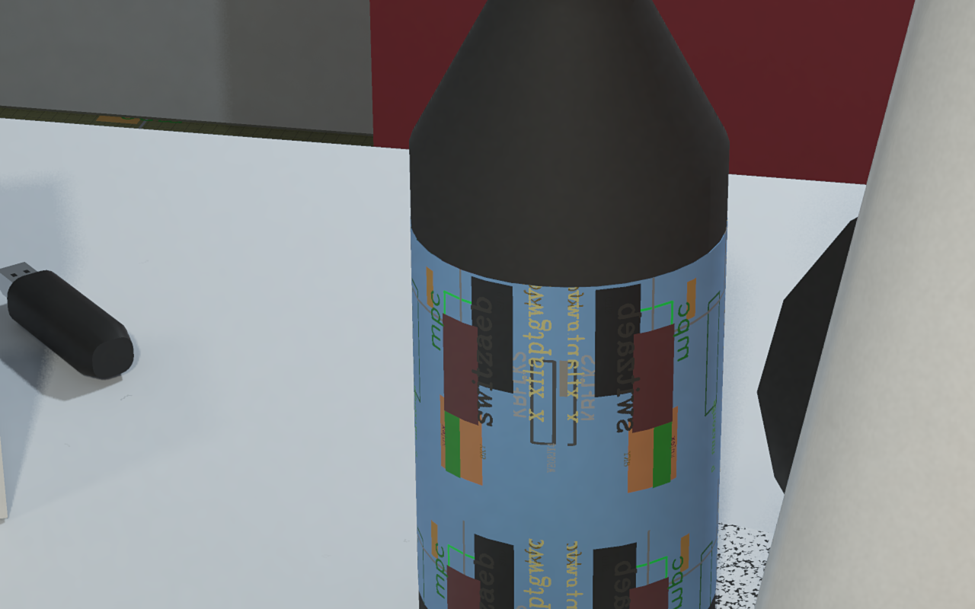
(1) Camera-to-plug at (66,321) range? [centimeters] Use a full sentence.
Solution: The camera is separated from the plug at (66,321) by 71.3 centimetres.
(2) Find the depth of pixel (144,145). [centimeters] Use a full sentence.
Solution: The picture puts pixel (144,145) at a depth of 84.0 centimetres.
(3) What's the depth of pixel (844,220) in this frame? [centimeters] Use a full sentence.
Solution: In camera coordinates, pixel (844,220) has a depth of 79.1 centimetres.
